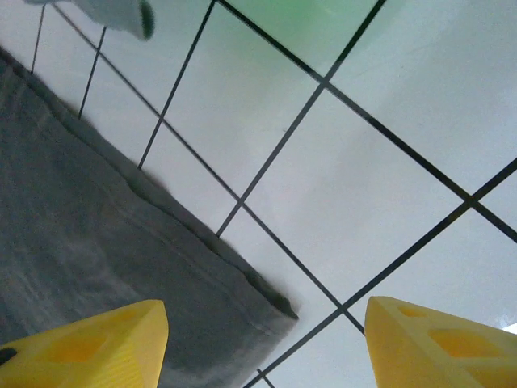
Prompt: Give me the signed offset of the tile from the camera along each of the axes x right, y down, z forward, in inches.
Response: (2.4, 0.1, 7.3)

